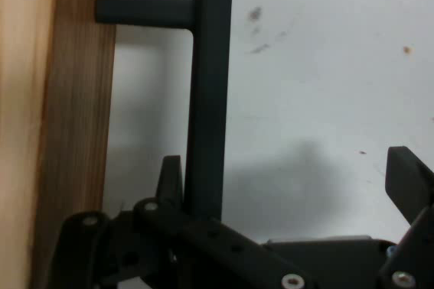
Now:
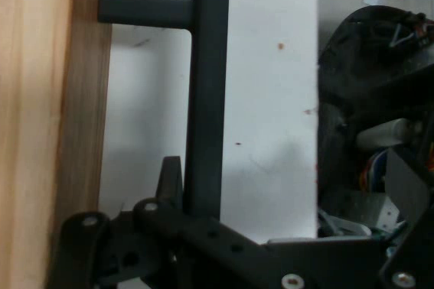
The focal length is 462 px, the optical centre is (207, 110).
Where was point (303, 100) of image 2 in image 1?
[431, 107]
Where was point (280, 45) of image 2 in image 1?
[406, 49]
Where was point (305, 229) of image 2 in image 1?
out of view
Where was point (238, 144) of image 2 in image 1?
[363, 153]
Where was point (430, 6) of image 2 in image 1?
out of view
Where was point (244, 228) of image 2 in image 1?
hidden
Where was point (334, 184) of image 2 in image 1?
hidden
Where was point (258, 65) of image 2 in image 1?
[383, 70]
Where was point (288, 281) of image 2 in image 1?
on the gripper
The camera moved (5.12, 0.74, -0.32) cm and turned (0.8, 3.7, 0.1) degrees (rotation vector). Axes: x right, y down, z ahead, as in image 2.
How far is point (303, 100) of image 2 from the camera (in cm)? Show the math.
Match in image 1: (431, 107)
Lens distortion: small
Corrected for the turn = (431, 107) rotated by (-0.8, -3.7, -0.1) degrees = (395, 113)
Shift in x = 395 - 303 = 92 px
Pixels from centre = 395 - 207 = 188 px
Depth = (focal length * move right - pixels from centre * move ahead) / shift = (462 * 5.12 - 188 * (-0.32)) / 92 = (2365.44 - (-60.16)) / 92 = 2425.6 / 92 = 26.4 cm
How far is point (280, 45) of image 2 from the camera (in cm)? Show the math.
Match in image 1: (406, 49)
Lens distortion: small
Corrected for the turn = (406, 49) rotated by (-0.8, -3.7, -0.1) degrees = (371, 57)
Shift in x = 371 - 280 = 91 px
Pixels from centre = 371 - 207 = 164 px
Depth = (focal length * move right - pixels from centre * move ahead) / shift = (462 * 5.12 - 164 * (-0.32)) / 91 = (2365.44 - (-52.48)) / 91 = 2417.92 / 91 = 26.6 cm
